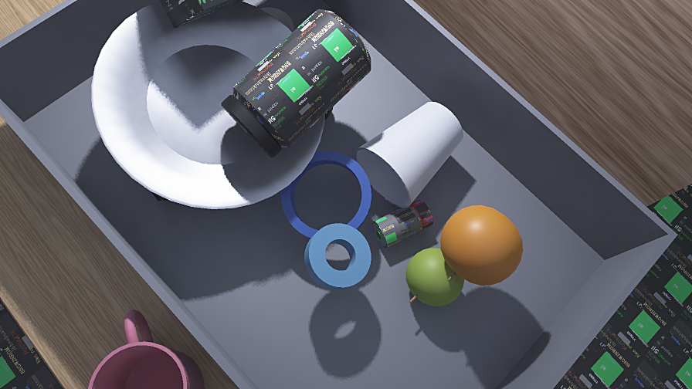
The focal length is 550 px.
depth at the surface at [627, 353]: 133.4cm
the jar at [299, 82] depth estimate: 51.9cm
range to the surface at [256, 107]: 51.4cm
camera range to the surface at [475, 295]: 62.5cm
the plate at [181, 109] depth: 57.4cm
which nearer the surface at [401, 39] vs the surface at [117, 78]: The surface at [117, 78]
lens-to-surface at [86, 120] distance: 65.0cm
